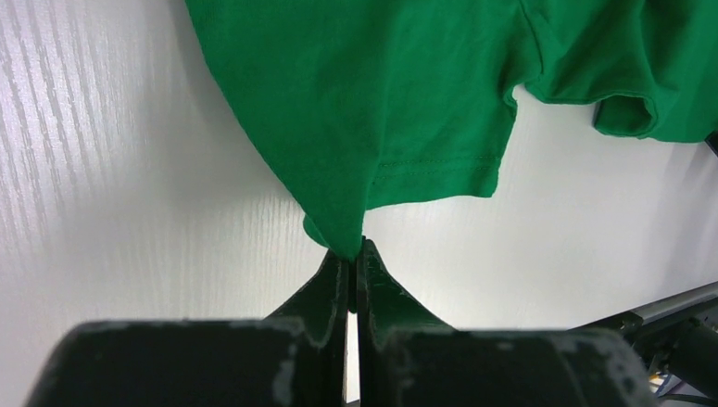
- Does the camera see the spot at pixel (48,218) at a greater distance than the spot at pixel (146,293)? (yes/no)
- no
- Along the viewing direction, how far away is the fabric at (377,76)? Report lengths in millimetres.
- about 158 millimetres
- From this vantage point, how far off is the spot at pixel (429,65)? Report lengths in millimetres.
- about 178 millimetres
